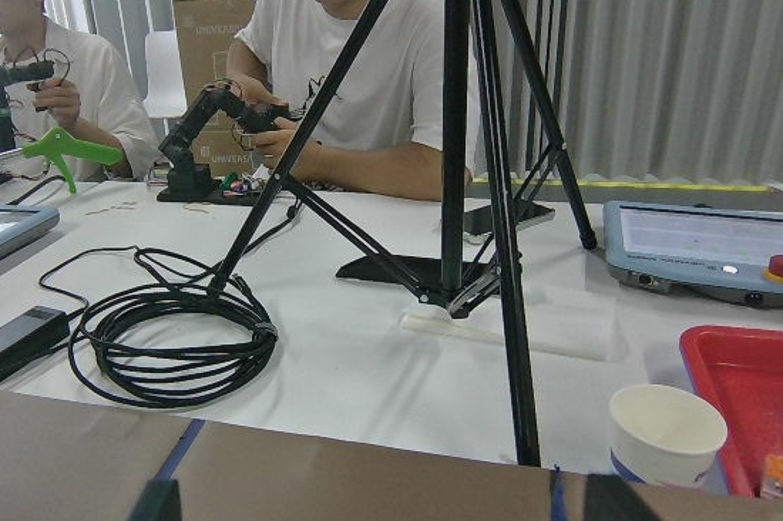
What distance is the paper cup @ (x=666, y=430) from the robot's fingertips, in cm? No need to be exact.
35
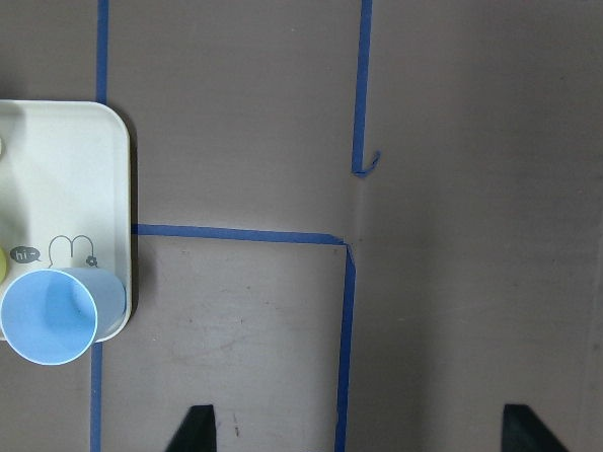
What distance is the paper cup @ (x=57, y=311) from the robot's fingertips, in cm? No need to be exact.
37
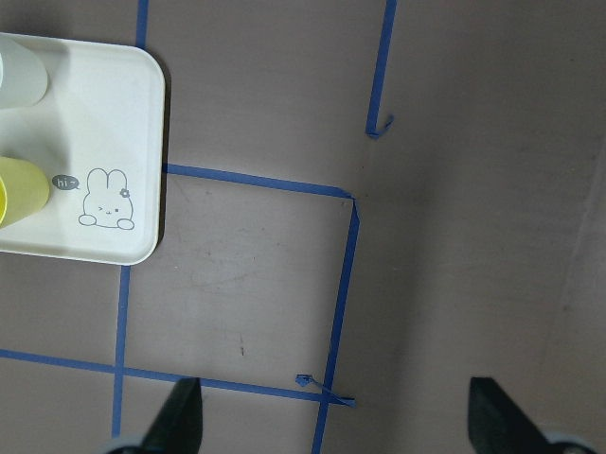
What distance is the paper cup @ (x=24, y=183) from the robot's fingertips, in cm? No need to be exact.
39
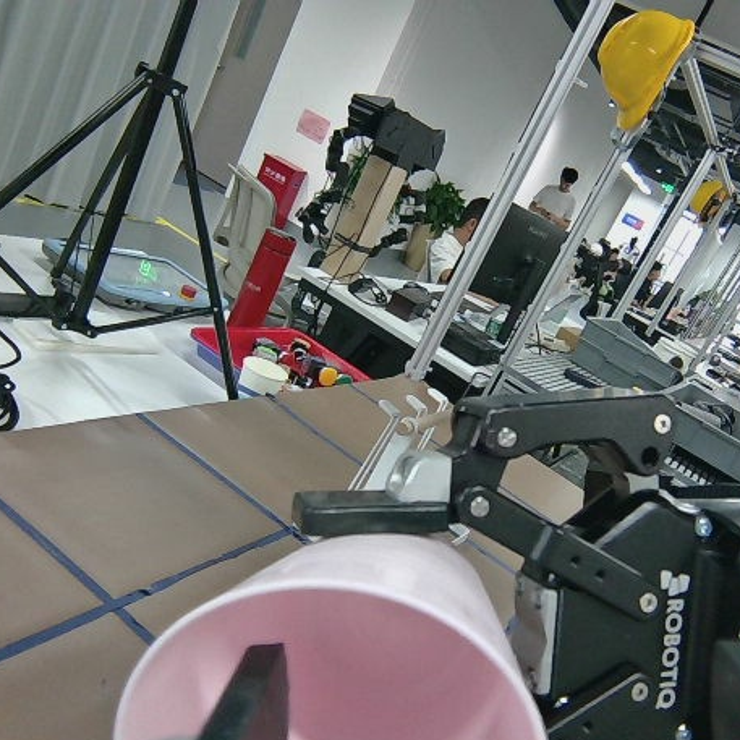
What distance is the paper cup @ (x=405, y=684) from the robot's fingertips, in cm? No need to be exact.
5
